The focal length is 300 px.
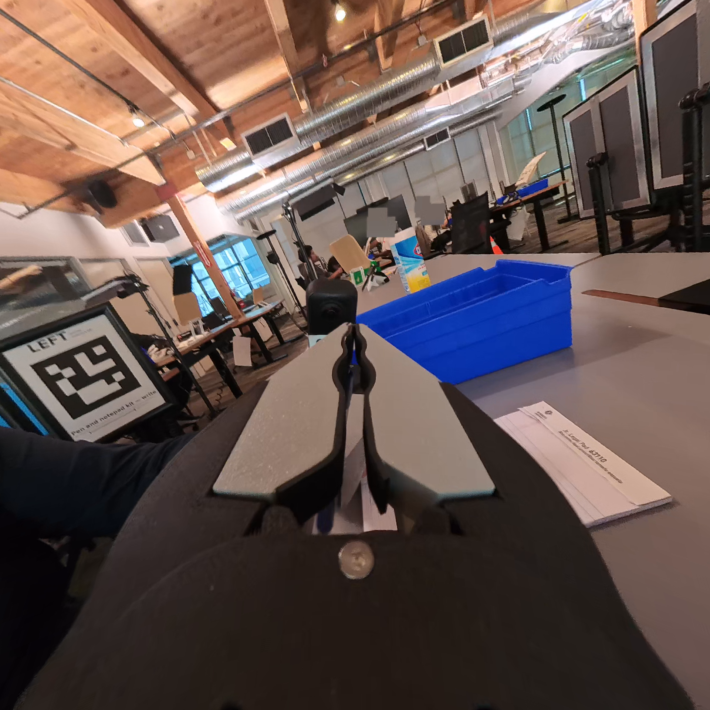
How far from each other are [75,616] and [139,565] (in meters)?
0.506

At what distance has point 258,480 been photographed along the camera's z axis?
0.066 m

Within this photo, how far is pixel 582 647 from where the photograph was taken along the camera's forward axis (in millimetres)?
41

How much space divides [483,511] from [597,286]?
61.9 centimetres

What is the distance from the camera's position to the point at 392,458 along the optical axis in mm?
71

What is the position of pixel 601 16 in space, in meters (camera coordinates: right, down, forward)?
(3.415, -4.679, 4.122)

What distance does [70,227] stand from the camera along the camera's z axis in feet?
13.330

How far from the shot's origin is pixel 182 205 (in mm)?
4518

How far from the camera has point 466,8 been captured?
372.5 cm

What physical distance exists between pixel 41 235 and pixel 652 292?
556.7cm

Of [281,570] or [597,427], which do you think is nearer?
[281,570]

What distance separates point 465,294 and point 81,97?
4596 millimetres

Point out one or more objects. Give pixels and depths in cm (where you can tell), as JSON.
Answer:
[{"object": "wipes canister", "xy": [411, 265], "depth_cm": 91.6}, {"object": "pen", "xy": [350, 378]}]

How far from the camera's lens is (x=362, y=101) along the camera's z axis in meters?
3.913

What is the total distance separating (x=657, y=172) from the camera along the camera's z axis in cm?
68.2

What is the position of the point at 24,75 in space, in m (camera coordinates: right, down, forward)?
(-2.898, -2.448, 2.610)

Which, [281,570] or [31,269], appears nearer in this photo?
[281,570]

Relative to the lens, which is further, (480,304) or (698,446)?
(480,304)
